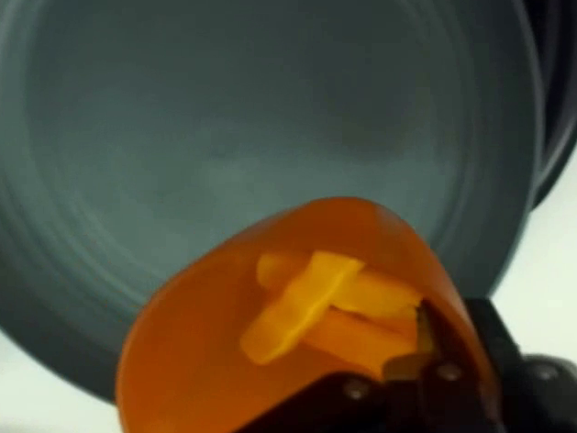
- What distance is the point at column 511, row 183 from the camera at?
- Somewhere near 25.8 cm.
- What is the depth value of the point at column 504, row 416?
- Roughly 12.1 cm from the viewpoint.
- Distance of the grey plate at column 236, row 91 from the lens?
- It's roughly 30.2 cm from the lens.
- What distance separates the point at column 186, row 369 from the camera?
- About 17.0 cm.
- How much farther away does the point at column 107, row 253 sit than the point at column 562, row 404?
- 21.6 cm, approximately.
